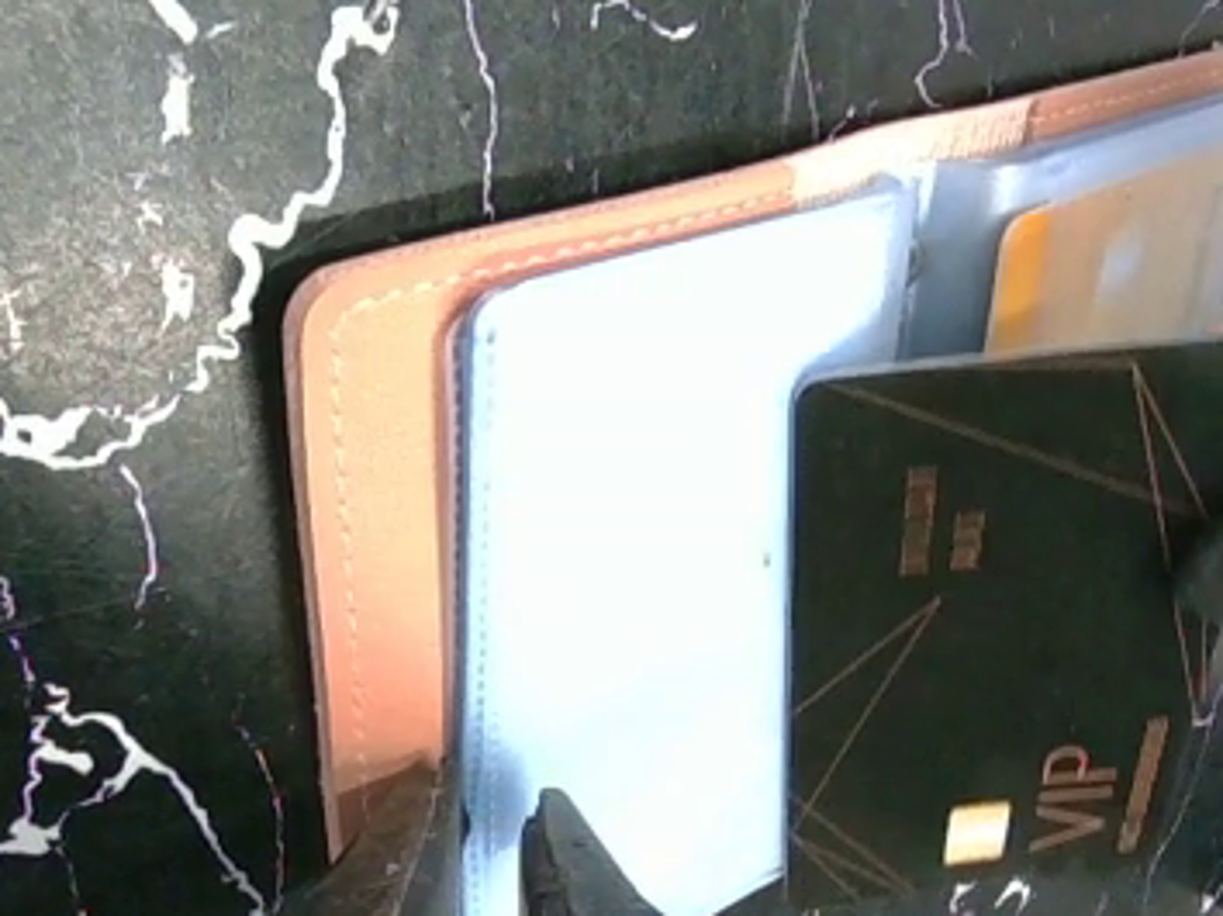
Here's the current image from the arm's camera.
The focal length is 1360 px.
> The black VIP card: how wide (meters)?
0.051
